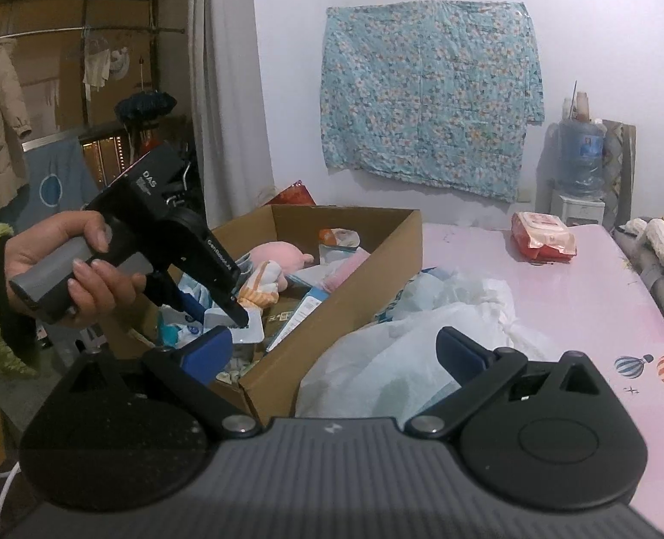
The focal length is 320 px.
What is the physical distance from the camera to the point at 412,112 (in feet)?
5.346

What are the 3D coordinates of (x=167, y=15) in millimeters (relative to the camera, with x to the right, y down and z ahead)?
(-1447, -2201, 1851)

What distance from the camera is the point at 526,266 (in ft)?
1.595

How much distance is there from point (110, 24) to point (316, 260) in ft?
9.057

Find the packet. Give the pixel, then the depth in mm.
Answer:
(243, 330), 325 mm

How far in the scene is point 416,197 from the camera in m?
1.866

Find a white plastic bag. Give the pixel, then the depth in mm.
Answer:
[397,353], 181 mm

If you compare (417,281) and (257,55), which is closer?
(417,281)

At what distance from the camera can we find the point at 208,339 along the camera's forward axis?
4.33 inches

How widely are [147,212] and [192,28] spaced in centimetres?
171.0

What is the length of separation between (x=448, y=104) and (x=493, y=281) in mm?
1657

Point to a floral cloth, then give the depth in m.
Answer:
[427, 92], 1.544 m

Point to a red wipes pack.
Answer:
(543, 242)

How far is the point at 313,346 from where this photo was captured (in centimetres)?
22.9

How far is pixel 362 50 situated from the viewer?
5.173 feet

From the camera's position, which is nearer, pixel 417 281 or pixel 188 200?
pixel 417 281

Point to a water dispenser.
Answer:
(582, 165)

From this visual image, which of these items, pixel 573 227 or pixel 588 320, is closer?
pixel 588 320

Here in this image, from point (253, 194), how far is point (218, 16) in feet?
3.285

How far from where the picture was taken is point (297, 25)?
1.464 meters

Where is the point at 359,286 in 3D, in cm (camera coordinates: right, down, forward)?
(2.4, 1.5, 28.9)

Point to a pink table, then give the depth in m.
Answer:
[586, 302], 0.354 m

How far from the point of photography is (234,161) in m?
1.491
